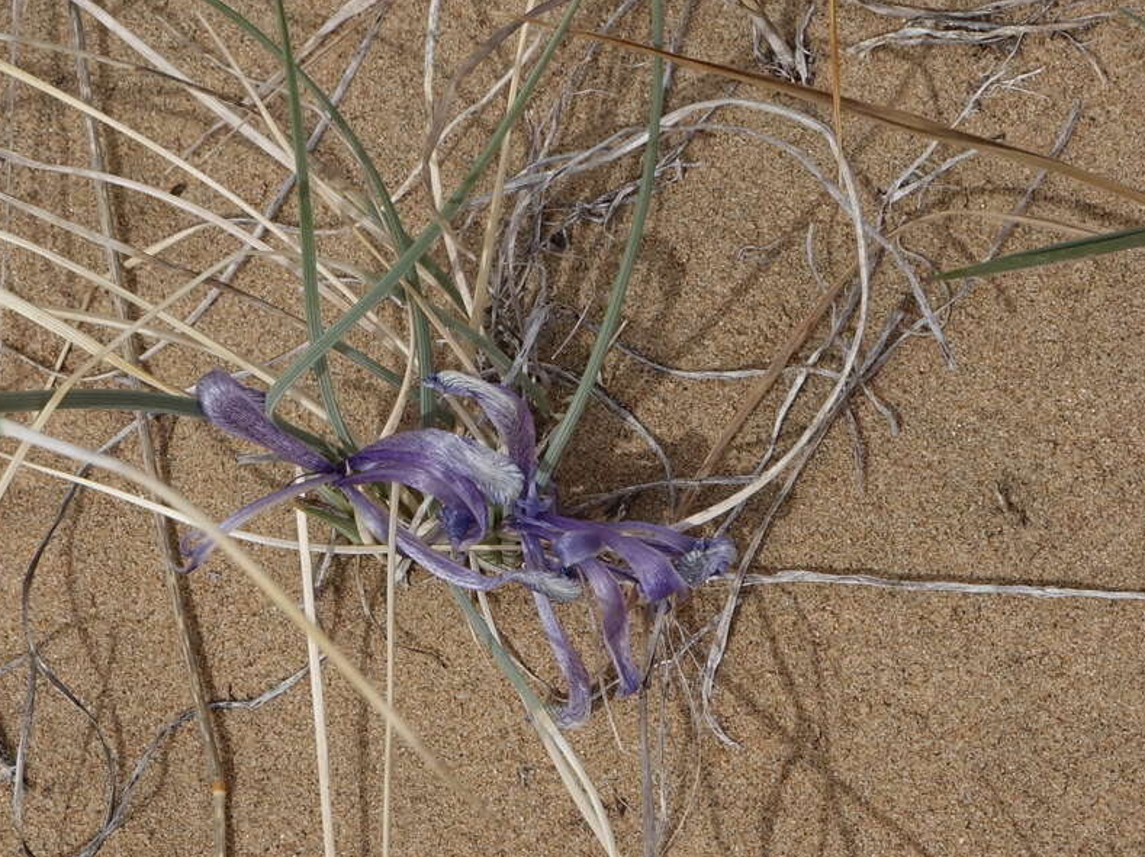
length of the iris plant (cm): 6.8
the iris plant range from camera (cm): 28.1
